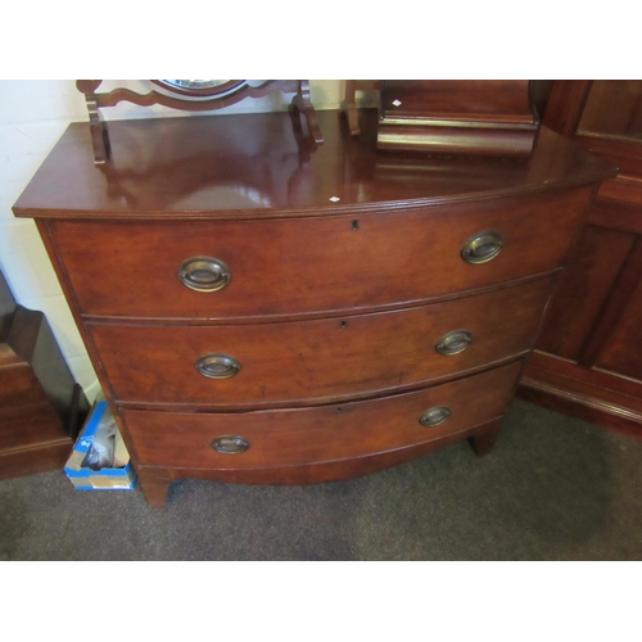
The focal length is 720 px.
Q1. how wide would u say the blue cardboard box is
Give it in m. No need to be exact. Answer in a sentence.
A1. The real-world width of the blue cardboard box is close to 0.2 m.

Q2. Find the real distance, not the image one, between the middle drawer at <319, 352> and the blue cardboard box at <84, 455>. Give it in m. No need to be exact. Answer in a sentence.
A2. The vector from the middle drawer at <319, 352> to the blue cardboard box at <84, 455> has a length of 0.8 m.

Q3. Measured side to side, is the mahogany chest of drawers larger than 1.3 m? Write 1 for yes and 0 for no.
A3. 0

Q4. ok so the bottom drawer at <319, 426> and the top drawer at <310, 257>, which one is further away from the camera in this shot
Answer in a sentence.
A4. Of the bottom drawer at <319, 426> and the top drawer at <310, 257>, the camera is farther from the bottom drawer.

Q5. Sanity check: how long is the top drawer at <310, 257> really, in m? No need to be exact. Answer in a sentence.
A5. The overall length of the top drawer at <310, 257> works out to 1.0 m.

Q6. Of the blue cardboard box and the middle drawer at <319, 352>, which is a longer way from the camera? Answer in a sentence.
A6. Between the middle drawer at <319, 352> and the blue cardboard box, the one that lies farther from the camera is the blue cardboard box.

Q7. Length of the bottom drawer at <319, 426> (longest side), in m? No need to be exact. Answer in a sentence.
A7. The true length of the bottom drawer at <319, 426>, not its pixel size, is 0.9 m.

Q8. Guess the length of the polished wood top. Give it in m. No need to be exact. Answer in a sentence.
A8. In the real world, the longest dimension of the polished wood top is about 1.1 m.

